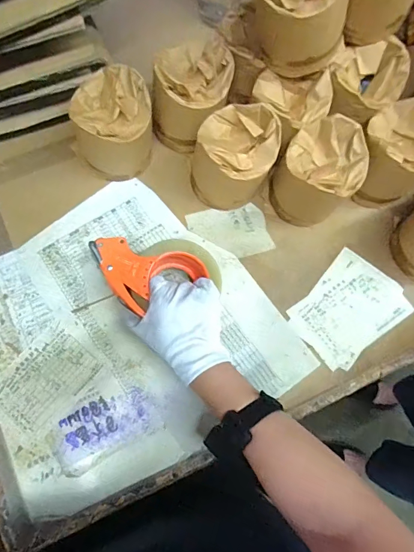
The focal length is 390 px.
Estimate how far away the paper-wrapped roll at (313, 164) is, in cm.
52.2
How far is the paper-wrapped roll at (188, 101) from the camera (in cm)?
54.2
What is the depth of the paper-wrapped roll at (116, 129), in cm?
52.3
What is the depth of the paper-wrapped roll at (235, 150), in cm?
52.4
